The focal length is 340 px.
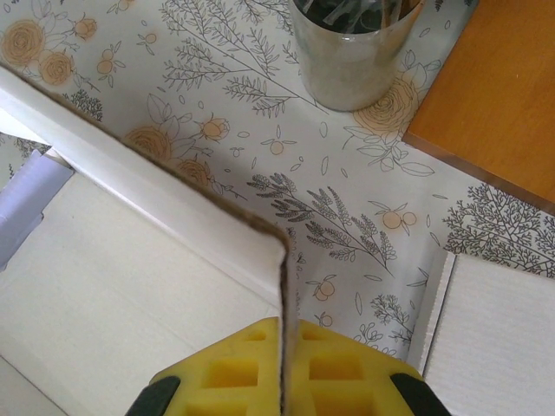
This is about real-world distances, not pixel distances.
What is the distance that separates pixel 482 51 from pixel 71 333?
320 millimetres

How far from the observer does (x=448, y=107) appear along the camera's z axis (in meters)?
0.20

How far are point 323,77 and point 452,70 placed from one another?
8.1 centimetres

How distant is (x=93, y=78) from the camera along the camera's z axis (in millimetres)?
260

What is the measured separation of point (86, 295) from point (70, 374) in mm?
52

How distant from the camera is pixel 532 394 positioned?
0.17 m

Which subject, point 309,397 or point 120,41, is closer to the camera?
point 309,397

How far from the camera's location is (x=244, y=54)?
24.3cm

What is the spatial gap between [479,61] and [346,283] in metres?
0.16

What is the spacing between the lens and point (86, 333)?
0.741ft

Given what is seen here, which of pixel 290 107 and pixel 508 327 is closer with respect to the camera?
pixel 508 327

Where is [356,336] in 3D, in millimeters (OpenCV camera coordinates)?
(48, 81, 212)

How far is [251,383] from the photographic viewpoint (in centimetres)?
7.2

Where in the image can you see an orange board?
(494, 96)

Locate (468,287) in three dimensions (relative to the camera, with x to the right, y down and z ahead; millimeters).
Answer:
(99, 42, 176)

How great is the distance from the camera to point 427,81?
0.22 metres

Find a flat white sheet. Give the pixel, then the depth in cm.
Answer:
(494, 339), 17.2 cm

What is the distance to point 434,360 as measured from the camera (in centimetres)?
17.5

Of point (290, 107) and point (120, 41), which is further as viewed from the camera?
point (120, 41)
